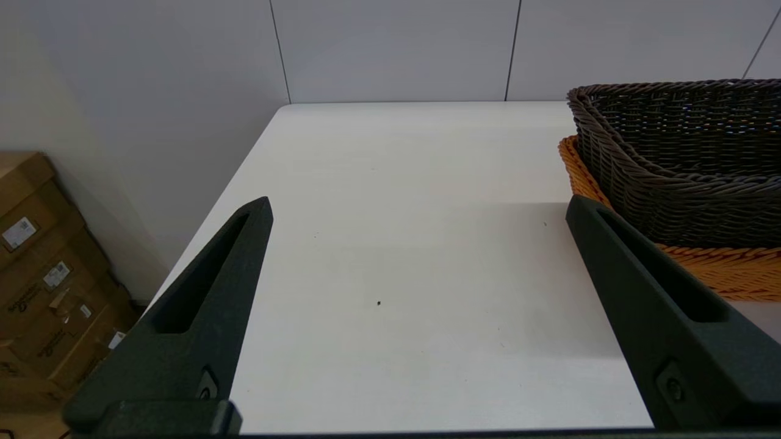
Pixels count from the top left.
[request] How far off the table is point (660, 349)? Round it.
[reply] Measured up from the table, point (660, 349) is at 22 cm.
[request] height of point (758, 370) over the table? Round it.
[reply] Relative to the table, the height of point (758, 370) is 23 cm.
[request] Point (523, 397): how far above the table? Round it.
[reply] Measured up from the table, point (523, 397) is at 0 cm.
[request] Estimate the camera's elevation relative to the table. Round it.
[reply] The lens's height over the table is 29 cm.
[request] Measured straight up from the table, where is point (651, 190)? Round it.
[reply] Measured up from the table, point (651, 190) is at 12 cm.
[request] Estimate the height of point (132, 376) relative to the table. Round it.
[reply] Point (132, 376) is 23 cm above the table.
